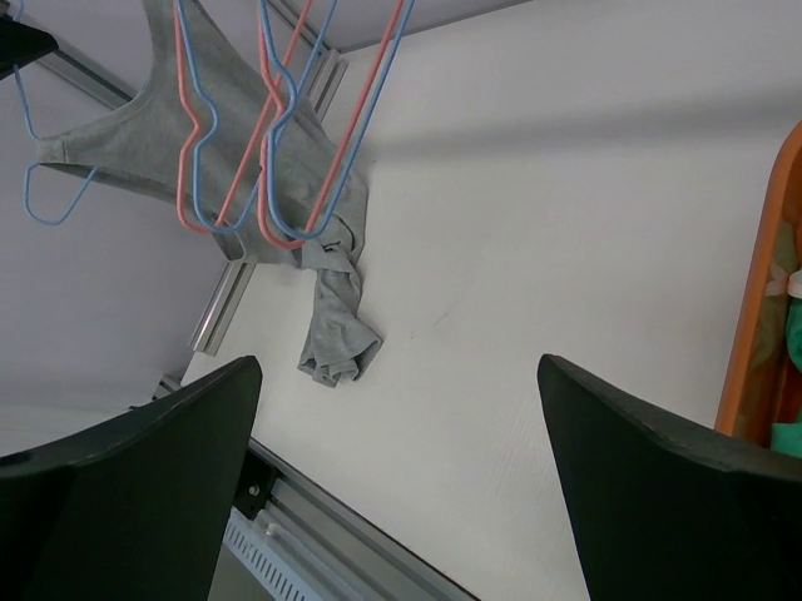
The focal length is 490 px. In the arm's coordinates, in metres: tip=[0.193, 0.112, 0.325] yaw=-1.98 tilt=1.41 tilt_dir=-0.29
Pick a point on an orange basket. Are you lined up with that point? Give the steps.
Orange basket: pixel (761, 395)
Spot straight below the gripper: (644, 484)
Offset right in the image ≈ 0.090 m
Offset up in the image ≈ 0.022 m
Image right, in the arm's axes = (cos(yaw), sin(yaw)) = (cos(-1.98), sin(-1.98)) = (-0.398, -0.917)
Image up, in the arm's axes = (-sin(yaw), cos(yaw)) = (0.917, -0.398)
Move = offset right × image right + offset up × image up = 0.090 × (-0.398, -0.917) + 0.022 × (0.917, -0.398) = (-0.016, -0.091) m
Goal = tip + move = (0.193, 0.112) + (-0.016, -0.091) = (0.177, 0.021) m
Length of the move = √((-0.016)² + (-0.091)²) = 0.092 m
Lined up (within 0.02 m)? 0.092 ≥ 0.02, so no
